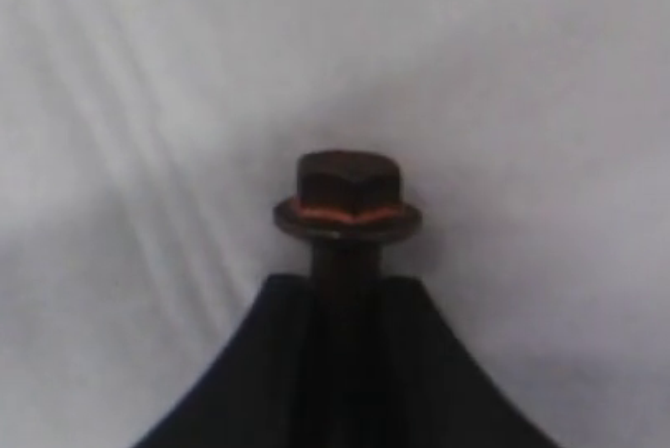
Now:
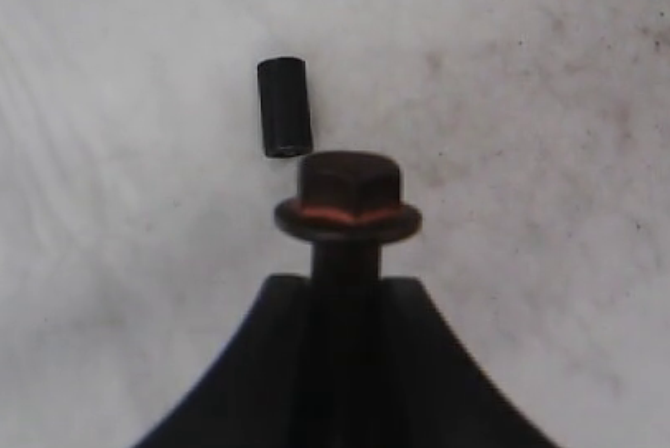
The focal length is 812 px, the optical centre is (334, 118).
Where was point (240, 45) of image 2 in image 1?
out of view
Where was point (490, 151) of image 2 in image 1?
out of view
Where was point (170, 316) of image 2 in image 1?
out of view
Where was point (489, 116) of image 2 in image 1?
out of view
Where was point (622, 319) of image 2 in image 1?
out of view
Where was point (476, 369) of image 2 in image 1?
on the gripper
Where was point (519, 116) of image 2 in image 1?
out of view
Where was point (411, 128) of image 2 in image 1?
out of view
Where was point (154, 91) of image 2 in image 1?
out of view
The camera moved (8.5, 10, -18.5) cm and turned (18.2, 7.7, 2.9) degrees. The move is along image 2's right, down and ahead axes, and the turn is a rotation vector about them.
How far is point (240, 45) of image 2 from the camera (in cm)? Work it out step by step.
Match in image 1: out of view, so can't triangulate
Depth ≈ 30.6 cm
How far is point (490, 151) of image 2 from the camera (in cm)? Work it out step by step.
Match in image 1: out of view, so can't triangulate
Depth ≈ 31.7 cm
